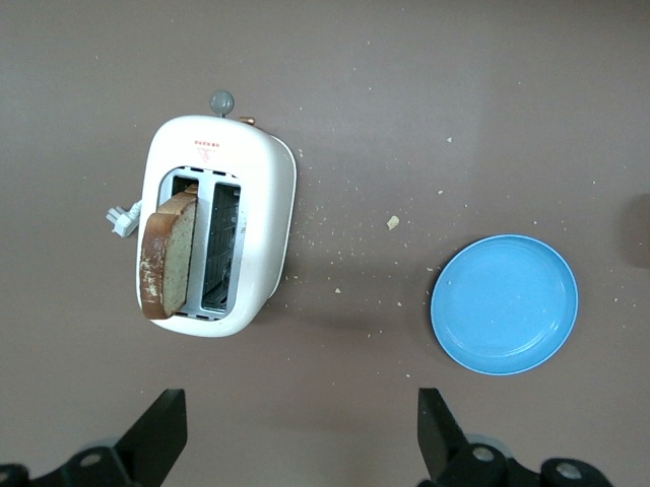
When the blue plate at (504, 303) is moved to the toaster, does it go right or left in the photo?
(A) left
(B) right
A
Is the gripper opening of 100 millimetres too narrow to fit around the blue plate at (504, 303)?
(A) Yes
(B) No
A
Is the bread slice located up or down from the toaster, as seen in the picture?
(A) up
(B) down
B
hey, in this photo is the bread slice on the left or right side of the blue plate at (504, 303)?
(A) right
(B) left
B
Is the bread slice a place that the blue plate at (504, 303) reaches by moving closer to the camera or farther from the camera?
(A) farther
(B) closer
B
